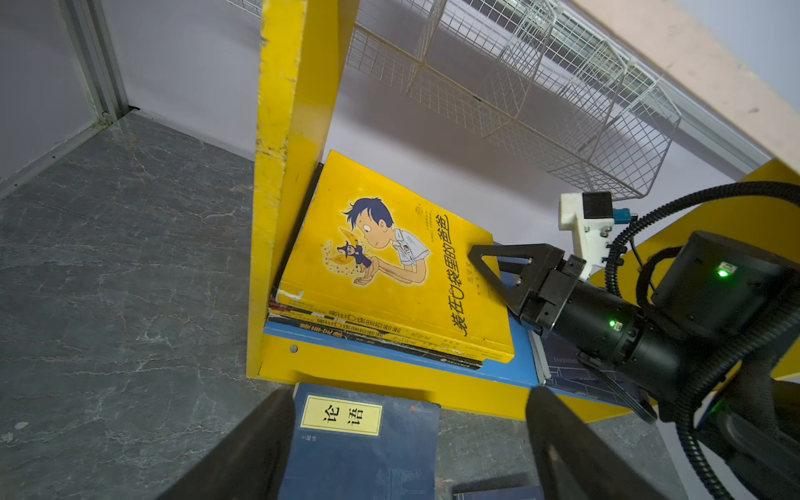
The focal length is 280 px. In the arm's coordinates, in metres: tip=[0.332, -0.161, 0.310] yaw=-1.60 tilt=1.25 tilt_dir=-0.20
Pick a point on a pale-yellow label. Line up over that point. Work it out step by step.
Pale-yellow label: pixel (329, 413)
Where the gripper would land: (279, 483)
Offset right in the picture ≈ 0.037 m
Offset up in the picture ≈ 0.060 m
Picture right, in the arm's axes = (cos(yaw), sin(yaw)) = (cos(-1.60), sin(-1.60)) = (-0.029, -1.000)
Picture up, in the arm's axes = (-sin(yaw), cos(yaw)) = (1.000, -0.029)
Move = offset right · picture right + offset up · picture up = 0.037 · (-0.029, -1.000) + 0.060 · (1.000, -0.029) = (0.059, -0.039) m
Goal = tip + move = (0.332, -0.161) + (0.059, -0.039) = (0.391, -0.200) m
Distance to move = √(0.059² + (-0.039)²) = 0.071 m
Already lined up (within 0.02 m)? 0.071 ≥ 0.02, so no
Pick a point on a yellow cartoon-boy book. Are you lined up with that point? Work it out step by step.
Yellow cartoon-boy book: pixel (379, 269)
Where the gripper would land: (279, 483)
Offset right in the picture ≈ 0.019 m
Offset up in the picture ≈ 0.123 m
Picture right, in the arm's axes = (cos(yaw), sin(yaw)) = (cos(-1.60), sin(-1.60)) = (-0.029, -1.000)
Picture up, in the arm's axes = (-sin(yaw), cos(yaw)) = (1.000, -0.029)
Move = offset right · picture right + offset up · picture up = 0.019 · (-0.029, -1.000) + 0.123 · (1.000, -0.029) = (0.122, -0.023) m
Goal = tip + move = (0.332, -0.161) + (0.122, -0.023) = (0.454, -0.184) m
Distance to move = √(0.122² + (-0.023)²) = 0.124 m
Lined up (within 0.02 m)? 0.124 ≥ 0.02, so no
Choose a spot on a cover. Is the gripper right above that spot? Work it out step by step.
Cover: pixel (365, 438)
Where the gripper would land: (279, 483)
Offset right in the picture ≈ 0.085 m
Offset up in the picture ≈ 0.040 m
Picture right, in the arm's axes = (cos(yaw), sin(yaw)) = (cos(-1.60), sin(-1.60)) = (-0.029, -1.000)
Picture up, in the arm's axes = (-sin(yaw), cos(yaw)) = (1.000, -0.029)
Move = offset right · picture right + offset up · picture up = 0.085 · (-0.029, -1.000) + 0.040 · (1.000, -0.029) = (0.038, -0.086) m
Goal = tip + move = (0.332, -0.161) + (0.038, -0.086) = (0.370, -0.247) m
Distance to move = √(0.038² + (-0.086)²) = 0.094 m
Lined up (within 0.02 m)? 0.094 ≥ 0.02, so no
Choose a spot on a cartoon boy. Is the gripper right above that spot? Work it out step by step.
Cartoon boy: pixel (368, 214)
Where the gripper would land: (279, 483)
Offset right in the picture ≈ 0.002 m
Offset up in the picture ≈ 0.173 m
Picture right, in the arm's axes = (cos(yaw), sin(yaw)) = (cos(-1.60), sin(-1.60)) = (-0.029, -1.000)
Picture up, in the arm's axes = (-sin(yaw), cos(yaw)) = (1.000, -0.029)
Move = offset right · picture right + offset up · picture up = 0.002 · (-0.029, -1.000) + 0.173 · (1.000, -0.029) = (0.173, -0.007) m
Goal = tip + move = (0.332, -0.161) + (0.173, -0.007) = (0.505, -0.168) m
Distance to move = √(0.173² + (-0.007)²) = 0.173 m
Lined up (within 0.02 m)? 0.173 ≥ 0.02, so no
